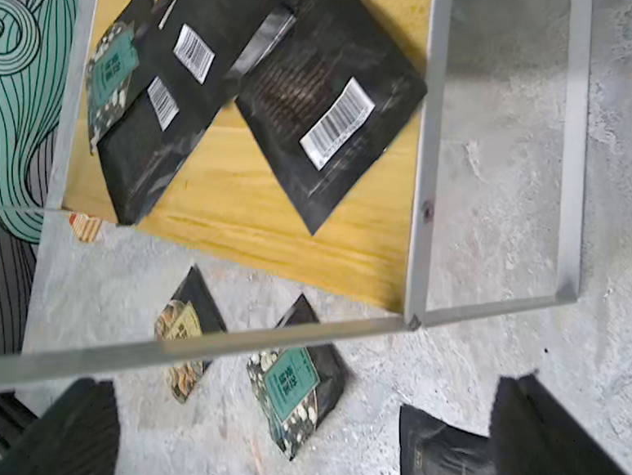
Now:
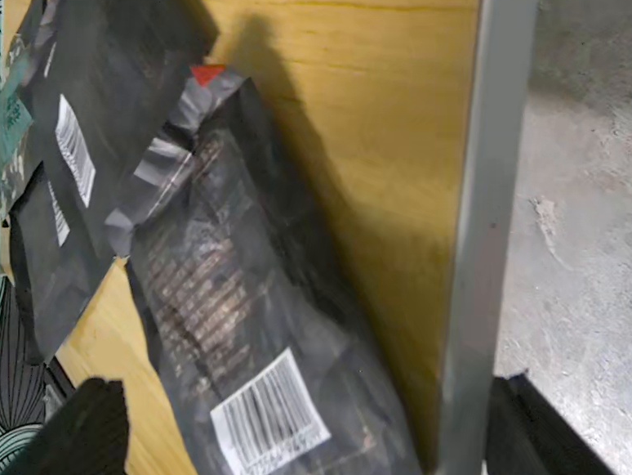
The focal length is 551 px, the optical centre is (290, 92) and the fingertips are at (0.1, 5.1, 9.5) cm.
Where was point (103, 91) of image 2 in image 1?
[225, 8]
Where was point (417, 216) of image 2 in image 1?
out of view
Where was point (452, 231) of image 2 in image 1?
out of view
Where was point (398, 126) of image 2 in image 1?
out of view
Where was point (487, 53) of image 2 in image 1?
out of view
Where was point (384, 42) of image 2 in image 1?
out of view
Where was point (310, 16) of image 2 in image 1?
out of view
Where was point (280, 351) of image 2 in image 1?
[347, 82]
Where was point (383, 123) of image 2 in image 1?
out of view
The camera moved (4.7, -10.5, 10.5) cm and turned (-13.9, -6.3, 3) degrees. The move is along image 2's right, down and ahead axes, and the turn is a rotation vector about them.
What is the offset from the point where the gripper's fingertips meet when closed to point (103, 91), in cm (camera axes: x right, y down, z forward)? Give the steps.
In image 1: (225, 8)
Lens distortion: small
With the camera's turn undone = (225, 8) rotated by (13.9, 6.3, -3) degrees = (276, -134)
Disparity in y = -134 − 91 = -225 px
Pixels from centre = -134 − 92 = -226 px
Depth = (focal length × move down − pixels from centre × move ahead) / disparity = (551 × (-10.5) − (-226) × 10.5) / (-225) = (-5785.5 − (-2373)) / (-225) = -3412.5 / (-225) = 15.2 cm
Right of the camera = (x − centre x) × depth / focal length = (103 − 290) × 15.2 / 551 = -5.2 cm
Down from the camera = (y − centre y) × depth / focal length = (91 − 92) × 15.2 / 551 = 0.0 cm
Offset = (right, down, depth) − fingertips = (-5.2, 0.0, 15.2) − (0.1, 5.1, 9.5) = (-5.3, -5.1, 5.7) cm
Would closing now pinch that exact spot? no
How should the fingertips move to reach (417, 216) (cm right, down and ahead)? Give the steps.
In image 1: out of view, so can't triangulate
Depth ≈ 8.8 cm
Right of the camera ≈ 2.0 cm
Down from the camera ≈ 1.8 cm
Offset = (right, down, depth) − fingertips = (2.0, 1.8, 8.8) − (0.1, 5.1, 9.5) = (1.9, -3.3, -0.7) cm
Would closing now pinch that exact spot? no
